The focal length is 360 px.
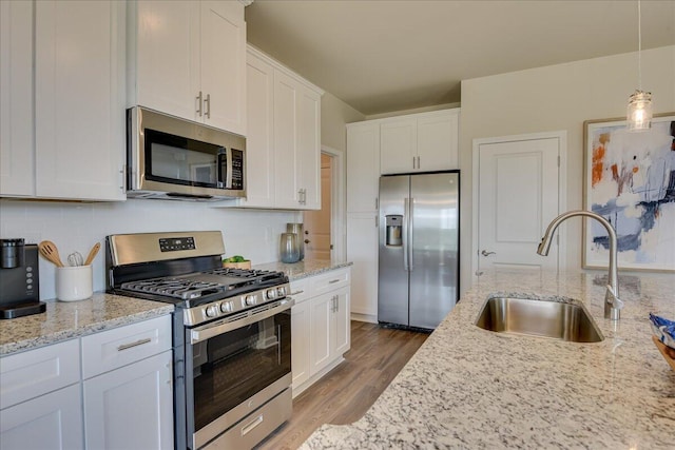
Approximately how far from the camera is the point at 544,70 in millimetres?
3350

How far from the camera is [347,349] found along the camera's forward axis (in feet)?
10.0

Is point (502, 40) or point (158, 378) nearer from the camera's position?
point (158, 378)

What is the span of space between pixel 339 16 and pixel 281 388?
2477mm

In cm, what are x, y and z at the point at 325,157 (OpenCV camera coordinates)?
(-16, -92, 484)

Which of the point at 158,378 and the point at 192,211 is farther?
the point at 192,211

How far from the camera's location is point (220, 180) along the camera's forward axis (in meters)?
2.12

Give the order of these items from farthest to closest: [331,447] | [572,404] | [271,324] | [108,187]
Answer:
[271,324], [108,187], [572,404], [331,447]

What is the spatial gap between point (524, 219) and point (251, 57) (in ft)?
9.19

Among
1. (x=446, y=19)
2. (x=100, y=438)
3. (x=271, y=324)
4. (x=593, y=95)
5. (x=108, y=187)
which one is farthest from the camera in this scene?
(x=593, y=95)

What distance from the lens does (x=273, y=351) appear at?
202 cm

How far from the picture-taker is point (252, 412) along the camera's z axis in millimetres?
1870

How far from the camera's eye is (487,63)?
3.28 meters

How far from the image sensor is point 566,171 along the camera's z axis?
3275 millimetres

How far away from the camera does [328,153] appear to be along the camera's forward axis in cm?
411

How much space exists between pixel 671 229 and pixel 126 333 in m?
3.88

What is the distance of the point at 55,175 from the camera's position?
1410mm

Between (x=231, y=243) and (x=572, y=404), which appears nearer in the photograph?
(x=572, y=404)

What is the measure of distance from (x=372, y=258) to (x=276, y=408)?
2.39m

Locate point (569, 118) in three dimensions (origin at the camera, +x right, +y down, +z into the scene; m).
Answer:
(2.12, -0.98, 3.27)

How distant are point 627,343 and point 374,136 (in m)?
3.53

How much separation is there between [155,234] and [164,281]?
0.33 meters

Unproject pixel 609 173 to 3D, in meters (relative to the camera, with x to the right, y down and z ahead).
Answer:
(2.36, -0.45, 3.09)
